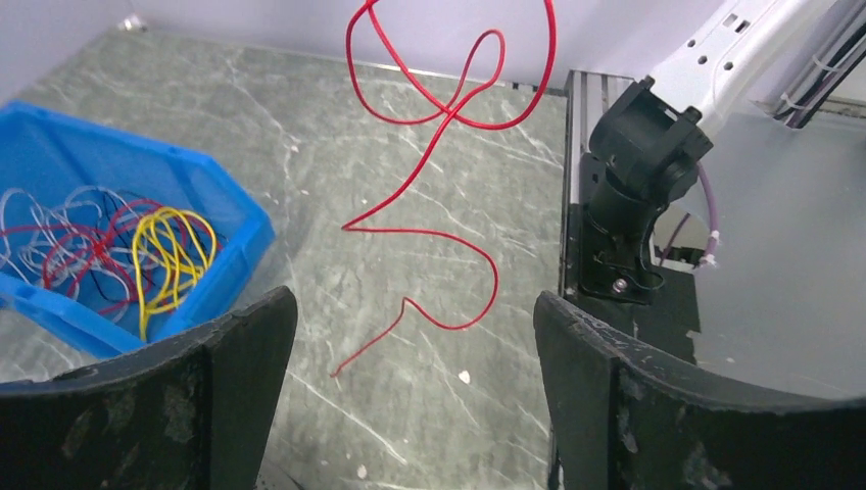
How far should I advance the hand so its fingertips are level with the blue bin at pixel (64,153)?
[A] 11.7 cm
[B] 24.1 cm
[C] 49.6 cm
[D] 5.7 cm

B

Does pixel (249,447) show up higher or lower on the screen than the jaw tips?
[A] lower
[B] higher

A

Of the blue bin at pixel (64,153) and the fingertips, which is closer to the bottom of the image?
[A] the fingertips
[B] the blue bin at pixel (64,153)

A

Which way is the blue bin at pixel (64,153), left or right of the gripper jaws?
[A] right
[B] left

B

